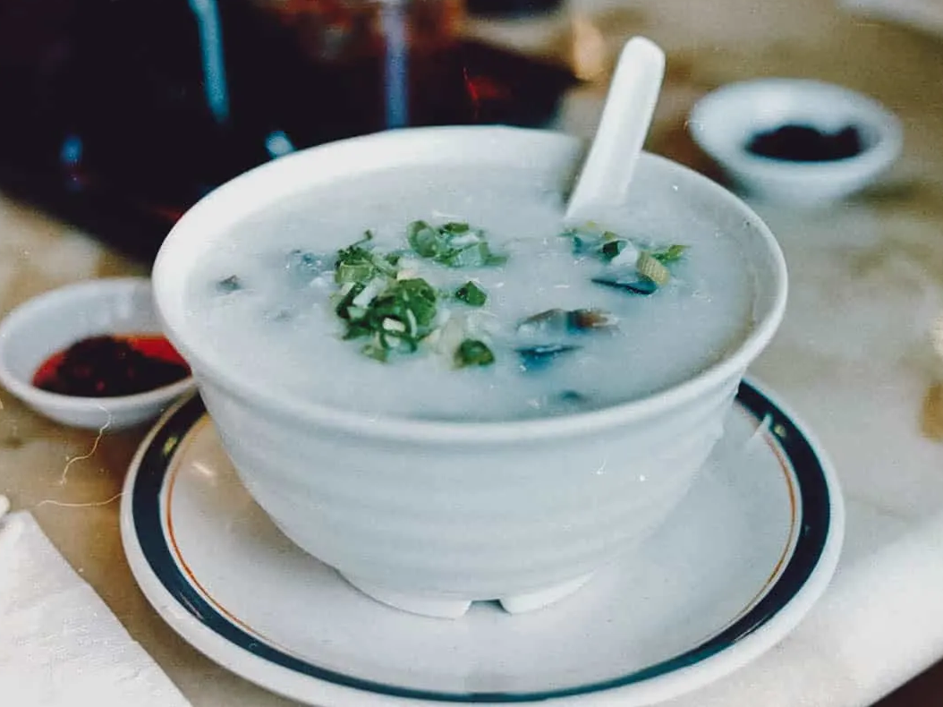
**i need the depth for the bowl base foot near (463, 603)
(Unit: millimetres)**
451mm

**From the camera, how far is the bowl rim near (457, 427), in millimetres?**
390mm

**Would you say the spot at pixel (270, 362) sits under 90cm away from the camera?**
yes

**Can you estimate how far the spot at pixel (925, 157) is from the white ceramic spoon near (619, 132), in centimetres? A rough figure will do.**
28cm

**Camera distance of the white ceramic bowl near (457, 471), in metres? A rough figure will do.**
0.40m

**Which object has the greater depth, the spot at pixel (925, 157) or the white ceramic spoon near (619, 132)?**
the spot at pixel (925, 157)

